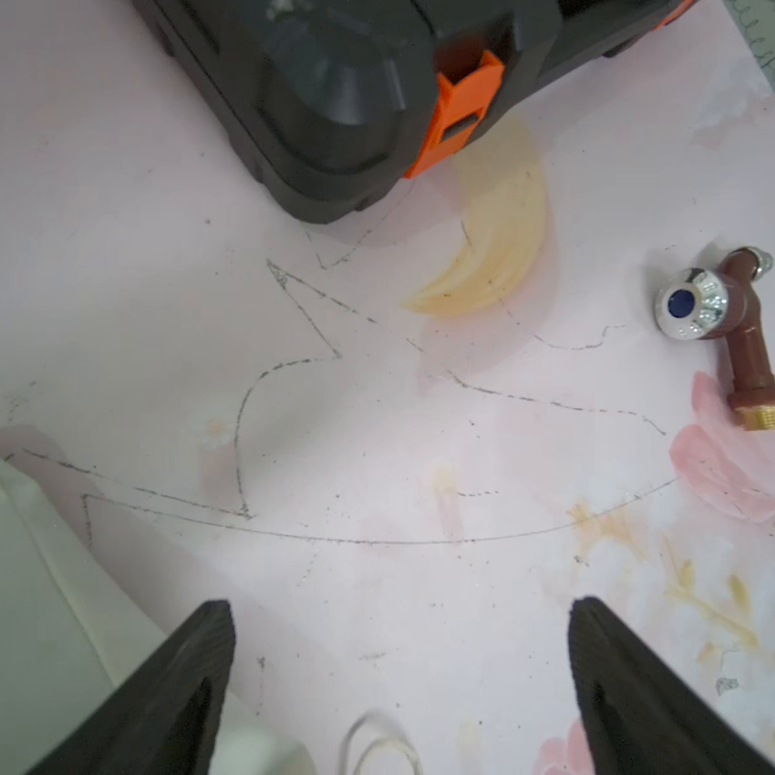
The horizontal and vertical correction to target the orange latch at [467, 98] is 0.026 m right and 0.102 m up.
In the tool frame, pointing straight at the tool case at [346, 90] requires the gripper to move up.
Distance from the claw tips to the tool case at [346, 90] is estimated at 0.141 m.
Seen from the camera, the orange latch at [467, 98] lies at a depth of 0.170 m.
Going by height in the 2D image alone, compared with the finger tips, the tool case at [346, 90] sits higher.
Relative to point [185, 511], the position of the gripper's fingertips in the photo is lower.
